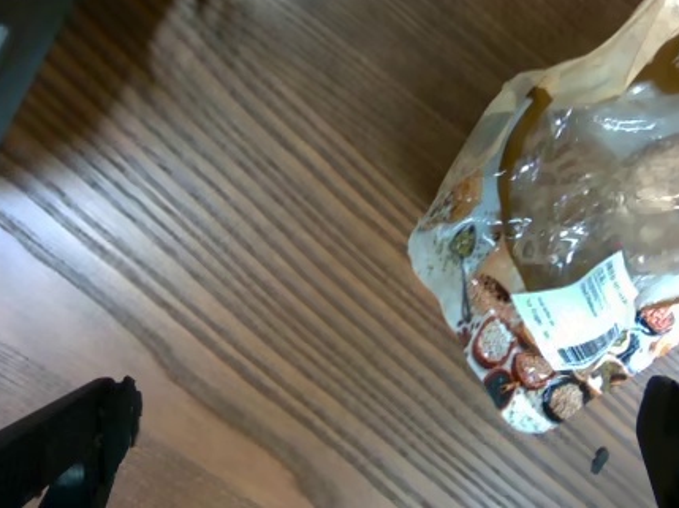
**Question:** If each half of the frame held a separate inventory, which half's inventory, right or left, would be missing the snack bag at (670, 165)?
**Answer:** Left

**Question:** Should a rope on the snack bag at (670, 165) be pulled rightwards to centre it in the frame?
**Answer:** No

